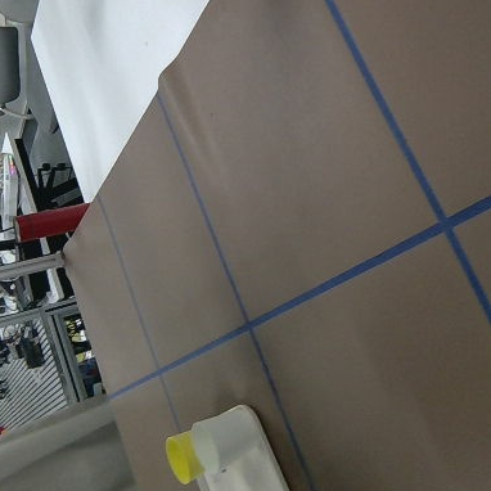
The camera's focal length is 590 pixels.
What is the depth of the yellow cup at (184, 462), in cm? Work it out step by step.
Real span ~ 6.7 cm
Opposite edges: (175, 436), (191, 479)
Span in pixels = sqrt((191 - 175)**2 + (479 - 436)**2) = 46 px
Distance from the camera = focal length * real span / span in pixels = 590 * 6.7 / 46 = 85.9 cm
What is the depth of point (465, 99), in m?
0.504
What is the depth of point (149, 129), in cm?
105.0
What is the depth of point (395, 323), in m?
0.631
